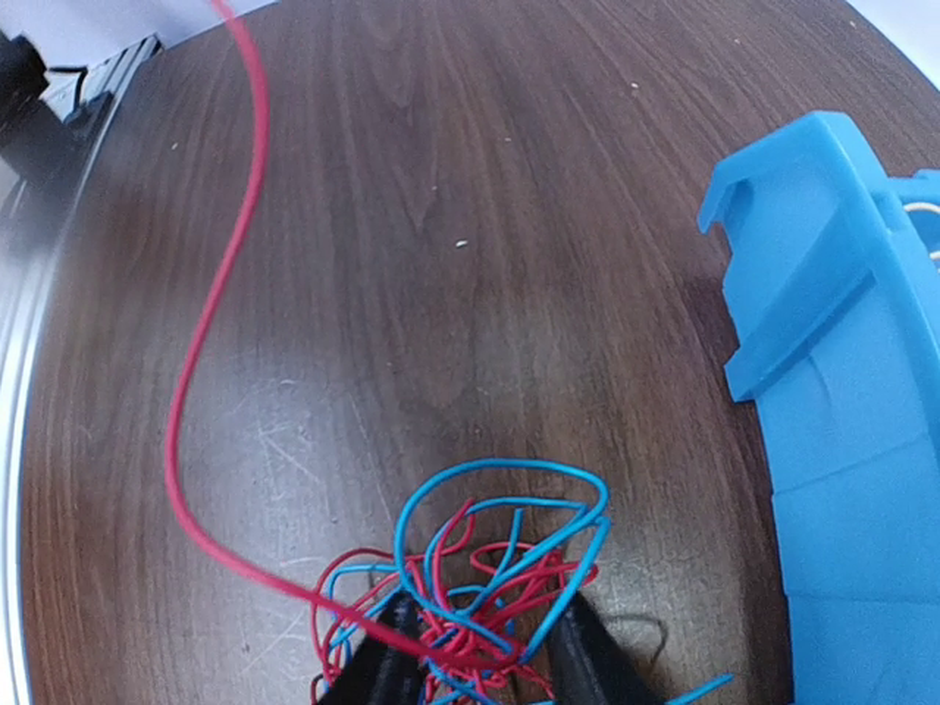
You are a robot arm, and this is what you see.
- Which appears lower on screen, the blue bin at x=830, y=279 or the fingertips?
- The fingertips
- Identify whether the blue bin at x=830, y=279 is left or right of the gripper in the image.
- Right
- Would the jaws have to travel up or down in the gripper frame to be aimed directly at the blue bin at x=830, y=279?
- Up
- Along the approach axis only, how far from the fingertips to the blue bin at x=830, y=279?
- 1.6 in
